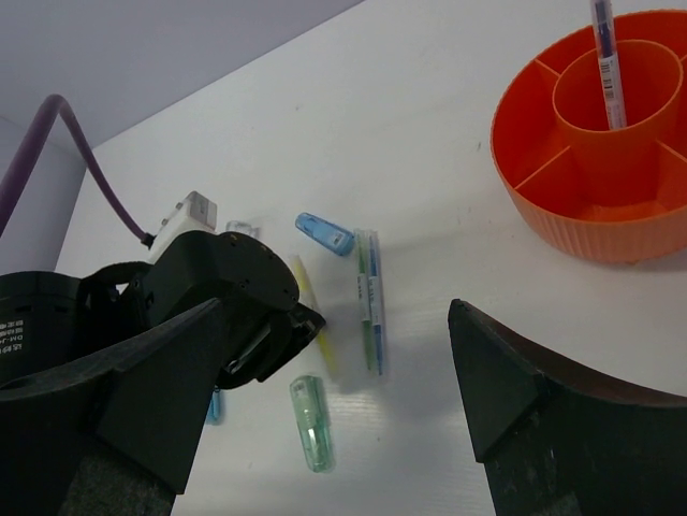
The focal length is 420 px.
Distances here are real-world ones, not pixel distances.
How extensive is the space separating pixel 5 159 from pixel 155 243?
0.730 m

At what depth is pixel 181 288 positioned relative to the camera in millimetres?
202

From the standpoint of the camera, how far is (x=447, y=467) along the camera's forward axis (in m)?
0.320

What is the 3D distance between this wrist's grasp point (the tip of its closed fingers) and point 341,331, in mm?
268

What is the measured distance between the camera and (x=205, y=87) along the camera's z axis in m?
0.729

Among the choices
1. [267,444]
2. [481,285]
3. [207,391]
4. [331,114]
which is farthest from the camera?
[331,114]

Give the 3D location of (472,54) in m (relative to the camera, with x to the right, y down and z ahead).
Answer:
(0.128, -0.214, 0.446)

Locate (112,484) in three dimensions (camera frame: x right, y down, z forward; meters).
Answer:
(-0.047, 0.044, 0.080)

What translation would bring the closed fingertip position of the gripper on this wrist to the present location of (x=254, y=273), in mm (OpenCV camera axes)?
(-46, -9, 73)

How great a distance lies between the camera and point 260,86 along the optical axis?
64.0 cm

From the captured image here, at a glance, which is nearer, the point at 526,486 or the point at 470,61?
the point at 526,486

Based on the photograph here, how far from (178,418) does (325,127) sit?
1.524 feet

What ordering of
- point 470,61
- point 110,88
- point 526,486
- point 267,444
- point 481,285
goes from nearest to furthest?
point 526,486, point 481,285, point 267,444, point 470,61, point 110,88

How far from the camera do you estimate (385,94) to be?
1.619ft

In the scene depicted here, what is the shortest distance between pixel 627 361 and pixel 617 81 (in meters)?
0.181

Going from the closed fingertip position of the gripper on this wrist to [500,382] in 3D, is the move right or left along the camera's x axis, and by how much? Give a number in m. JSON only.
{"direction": "right", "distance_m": 0.040}

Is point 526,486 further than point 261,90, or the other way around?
point 261,90

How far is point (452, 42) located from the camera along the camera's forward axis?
46.6 cm

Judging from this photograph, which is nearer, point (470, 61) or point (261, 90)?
point (470, 61)

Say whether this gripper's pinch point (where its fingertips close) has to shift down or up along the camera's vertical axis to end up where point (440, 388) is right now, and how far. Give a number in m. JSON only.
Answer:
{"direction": "down", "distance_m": 0.090}

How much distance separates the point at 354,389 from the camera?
1.255 ft

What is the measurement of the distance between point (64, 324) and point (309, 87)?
46.3 cm

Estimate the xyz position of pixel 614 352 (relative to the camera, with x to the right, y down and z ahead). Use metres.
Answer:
(0.181, 0.067, 0.289)

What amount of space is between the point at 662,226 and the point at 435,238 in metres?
0.189

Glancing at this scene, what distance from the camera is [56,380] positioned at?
0.077 meters

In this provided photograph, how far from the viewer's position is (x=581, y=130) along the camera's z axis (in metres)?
0.234

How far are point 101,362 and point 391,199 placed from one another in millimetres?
368
